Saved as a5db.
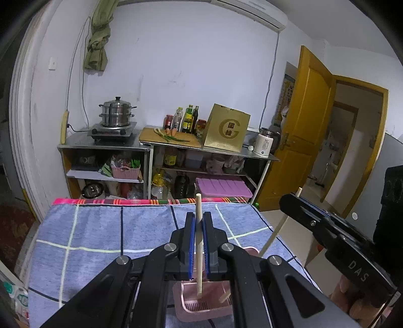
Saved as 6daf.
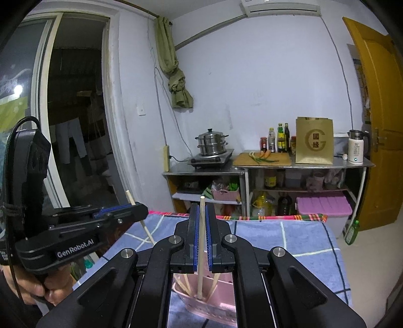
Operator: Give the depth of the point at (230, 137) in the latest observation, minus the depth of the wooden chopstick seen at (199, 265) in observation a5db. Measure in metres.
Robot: 1.40 m.
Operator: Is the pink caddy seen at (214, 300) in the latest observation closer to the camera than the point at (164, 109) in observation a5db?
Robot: Yep.
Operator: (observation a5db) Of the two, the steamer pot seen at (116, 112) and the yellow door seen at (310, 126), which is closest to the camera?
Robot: The steamer pot.
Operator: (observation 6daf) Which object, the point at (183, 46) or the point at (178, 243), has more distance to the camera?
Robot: The point at (183, 46).
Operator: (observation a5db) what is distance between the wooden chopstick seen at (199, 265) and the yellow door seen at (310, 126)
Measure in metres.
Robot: 1.79 m.
